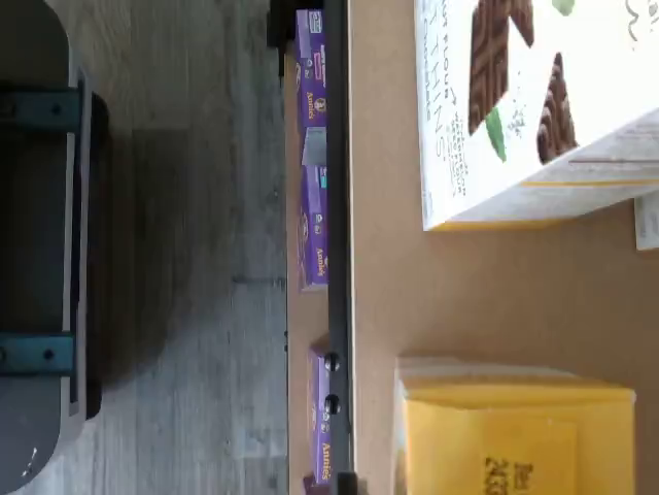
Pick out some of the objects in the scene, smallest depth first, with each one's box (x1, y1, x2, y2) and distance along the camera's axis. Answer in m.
- purple box: [309, 348, 332, 486]; 0.707 m
- purple box: [298, 166, 328, 290]; 0.728 m
- purple box: [296, 10, 326, 166]; 0.744 m

